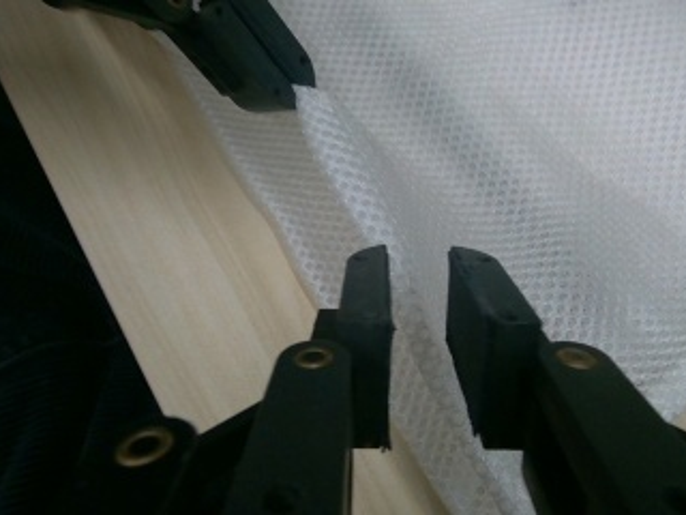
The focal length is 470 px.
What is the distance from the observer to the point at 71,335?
224 mm

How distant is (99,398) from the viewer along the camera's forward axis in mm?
217

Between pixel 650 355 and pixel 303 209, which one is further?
pixel 303 209

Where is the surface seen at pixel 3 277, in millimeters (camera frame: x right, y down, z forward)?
(-159, 10, 231)

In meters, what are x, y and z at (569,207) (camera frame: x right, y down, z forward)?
(0.083, -0.019, 0.165)

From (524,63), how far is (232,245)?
0.139 meters

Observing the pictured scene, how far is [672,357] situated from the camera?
0.142 meters

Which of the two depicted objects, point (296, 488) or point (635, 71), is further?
point (635, 71)

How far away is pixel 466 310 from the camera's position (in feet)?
0.283

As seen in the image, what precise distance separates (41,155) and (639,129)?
24.5cm

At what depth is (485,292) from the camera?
8.3 cm

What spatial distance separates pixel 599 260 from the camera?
0.519 feet

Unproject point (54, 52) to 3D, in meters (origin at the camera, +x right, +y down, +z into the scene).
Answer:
(-0.131, -0.094, 0.222)

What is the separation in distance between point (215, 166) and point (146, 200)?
1.21 inches

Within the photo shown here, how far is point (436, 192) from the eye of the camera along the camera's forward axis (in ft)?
0.574

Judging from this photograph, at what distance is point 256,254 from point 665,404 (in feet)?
0.485

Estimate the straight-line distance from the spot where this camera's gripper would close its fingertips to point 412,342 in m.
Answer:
0.033

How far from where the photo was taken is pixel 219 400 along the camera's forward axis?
17.0 cm

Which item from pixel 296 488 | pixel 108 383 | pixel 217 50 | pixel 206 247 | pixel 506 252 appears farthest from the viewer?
pixel 108 383

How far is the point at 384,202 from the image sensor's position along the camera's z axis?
5.60 inches

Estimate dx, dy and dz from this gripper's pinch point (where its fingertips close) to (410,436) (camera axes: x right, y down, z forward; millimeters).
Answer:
(4, 50, 34)

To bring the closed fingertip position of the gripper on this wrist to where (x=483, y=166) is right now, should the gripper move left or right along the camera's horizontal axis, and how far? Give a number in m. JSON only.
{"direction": "right", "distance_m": 0.036}

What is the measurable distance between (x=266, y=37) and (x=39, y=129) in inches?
4.93

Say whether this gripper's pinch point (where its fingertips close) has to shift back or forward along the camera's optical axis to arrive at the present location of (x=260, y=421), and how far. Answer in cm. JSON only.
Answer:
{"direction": "back", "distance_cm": 5.2}

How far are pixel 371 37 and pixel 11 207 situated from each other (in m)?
0.180

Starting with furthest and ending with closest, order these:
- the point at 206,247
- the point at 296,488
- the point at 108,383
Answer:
the point at 108,383 → the point at 206,247 → the point at 296,488

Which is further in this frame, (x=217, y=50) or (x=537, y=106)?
(x=537, y=106)
